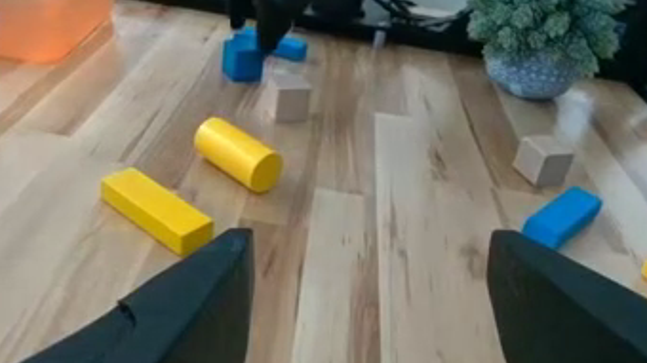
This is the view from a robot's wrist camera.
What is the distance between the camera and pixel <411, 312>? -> roughly 343 millimeters
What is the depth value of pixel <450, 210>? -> roughly 438 millimeters
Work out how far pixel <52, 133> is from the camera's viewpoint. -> roughly 443 millimeters
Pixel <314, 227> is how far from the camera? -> roughly 398 millimeters
